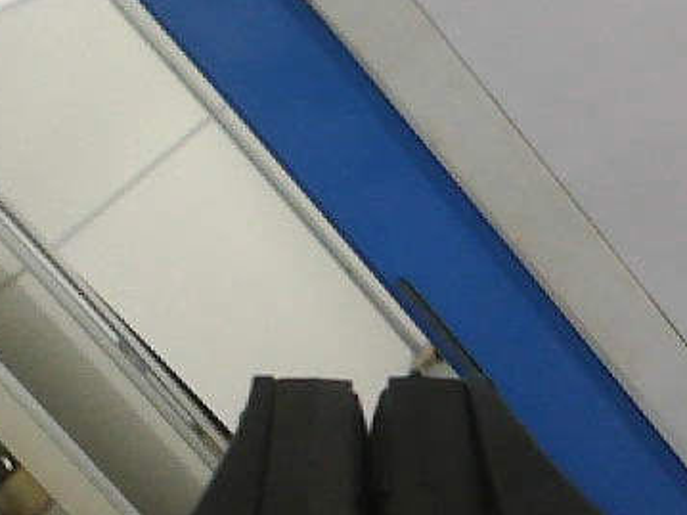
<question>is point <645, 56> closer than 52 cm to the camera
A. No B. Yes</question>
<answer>B.</answer>
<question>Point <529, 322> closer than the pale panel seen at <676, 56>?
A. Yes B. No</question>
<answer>B.</answer>
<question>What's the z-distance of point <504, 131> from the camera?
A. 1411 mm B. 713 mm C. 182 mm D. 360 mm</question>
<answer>D.</answer>
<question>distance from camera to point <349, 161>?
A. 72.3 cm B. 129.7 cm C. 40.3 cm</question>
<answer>C.</answer>
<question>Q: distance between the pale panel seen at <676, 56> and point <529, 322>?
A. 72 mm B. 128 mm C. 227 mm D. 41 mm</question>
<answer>B.</answer>
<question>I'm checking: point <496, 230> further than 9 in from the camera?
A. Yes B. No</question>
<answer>A.</answer>
